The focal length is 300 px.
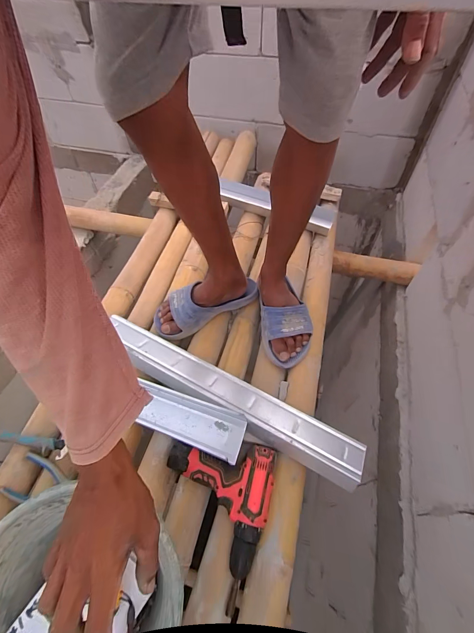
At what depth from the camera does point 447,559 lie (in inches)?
18.55

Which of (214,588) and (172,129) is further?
(214,588)

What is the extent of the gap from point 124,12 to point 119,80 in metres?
0.06

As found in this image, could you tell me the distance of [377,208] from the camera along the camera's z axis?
4.204 feet

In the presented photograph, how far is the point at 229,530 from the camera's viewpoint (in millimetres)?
511

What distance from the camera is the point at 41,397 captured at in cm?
27.0

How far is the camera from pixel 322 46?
320mm

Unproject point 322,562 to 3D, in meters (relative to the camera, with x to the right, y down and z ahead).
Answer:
(0.299, 0.860, 1.045)

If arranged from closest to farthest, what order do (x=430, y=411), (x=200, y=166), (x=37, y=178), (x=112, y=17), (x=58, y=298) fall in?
(x=37, y=178), (x=58, y=298), (x=112, y=17), (x=200, y=166), (x=430, y=411)

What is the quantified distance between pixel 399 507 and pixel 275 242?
23.37 inches

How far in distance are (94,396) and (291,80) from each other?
1.381ft

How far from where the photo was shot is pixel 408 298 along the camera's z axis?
846 millimetres

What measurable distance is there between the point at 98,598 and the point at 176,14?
593 millimetres

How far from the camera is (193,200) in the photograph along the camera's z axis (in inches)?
19.37

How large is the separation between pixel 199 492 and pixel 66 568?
0.30 meters

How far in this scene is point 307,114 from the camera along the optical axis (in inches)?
14.72

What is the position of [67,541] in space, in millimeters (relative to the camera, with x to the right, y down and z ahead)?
(-165, 218, 290)

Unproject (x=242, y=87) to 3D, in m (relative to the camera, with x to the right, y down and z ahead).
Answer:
(0.019, -0.842, 1.098)

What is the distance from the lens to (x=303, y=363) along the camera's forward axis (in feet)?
2.15

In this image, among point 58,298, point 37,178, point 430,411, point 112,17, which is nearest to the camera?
point 37,178

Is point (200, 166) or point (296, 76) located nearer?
point (296, 76)

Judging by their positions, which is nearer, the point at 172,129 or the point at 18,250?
the point at 18,250

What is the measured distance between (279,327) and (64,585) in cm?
50.8
